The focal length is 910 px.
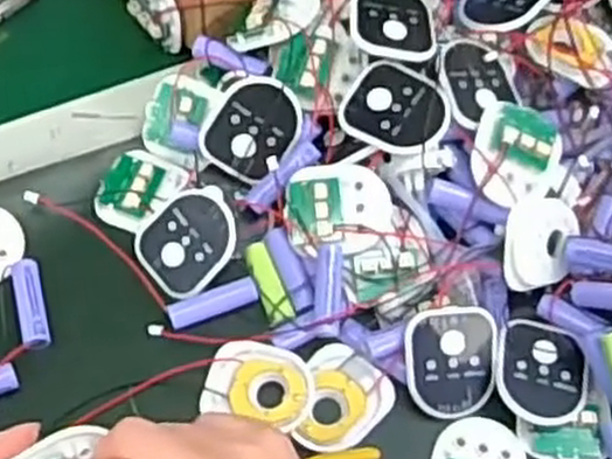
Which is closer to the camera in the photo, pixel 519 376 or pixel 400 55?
pixel 519 376

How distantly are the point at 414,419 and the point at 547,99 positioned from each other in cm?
22.1

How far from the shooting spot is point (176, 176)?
535 mm

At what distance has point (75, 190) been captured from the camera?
1.747 feet

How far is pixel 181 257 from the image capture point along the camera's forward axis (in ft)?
1.647

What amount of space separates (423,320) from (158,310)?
0.143 m

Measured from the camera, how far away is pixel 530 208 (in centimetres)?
49.3

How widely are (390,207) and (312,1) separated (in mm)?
138

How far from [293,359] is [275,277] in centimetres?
5.0

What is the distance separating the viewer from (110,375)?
0.480 meters

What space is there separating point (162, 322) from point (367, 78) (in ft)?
0.579

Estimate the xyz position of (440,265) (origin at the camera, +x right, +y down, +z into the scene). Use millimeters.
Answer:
(73, 20, 494)

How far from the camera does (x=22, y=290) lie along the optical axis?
49.4 centimetres

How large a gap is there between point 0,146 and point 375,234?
230 millimetres

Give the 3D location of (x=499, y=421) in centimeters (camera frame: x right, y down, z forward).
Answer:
(10.1, 10.1, 47.2)

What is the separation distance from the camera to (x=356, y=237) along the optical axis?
1.642 ft

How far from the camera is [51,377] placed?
48.0 cm

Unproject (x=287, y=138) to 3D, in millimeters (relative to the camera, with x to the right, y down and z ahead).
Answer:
(-10, -50, 519)

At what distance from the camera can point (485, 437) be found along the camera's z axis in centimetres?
46.7
